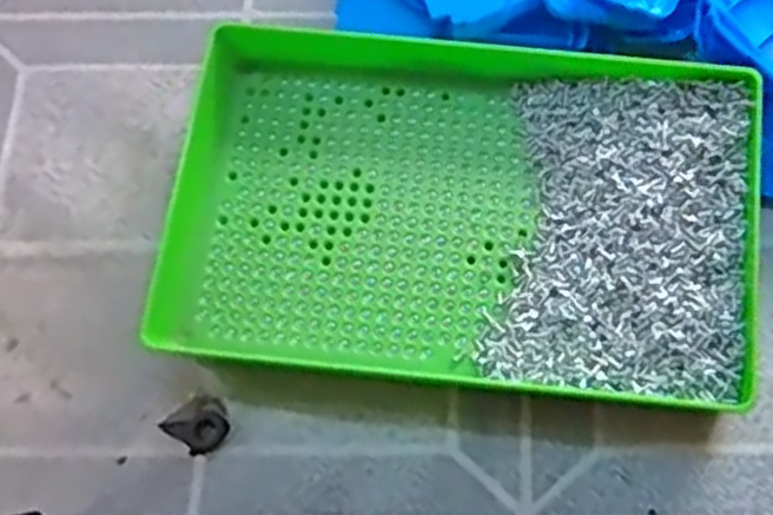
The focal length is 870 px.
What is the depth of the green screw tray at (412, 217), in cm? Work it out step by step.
Opposite edges: (173, 186), (759, 245)
Physical size ≈ 25.2 cm
Apparent size = √((759 - 173)² + (245 - 186)²) = 589 px
Distance from the camera = focal length × physical size / apparent size = 870 × 25.2 / 589 = 37.2 cm
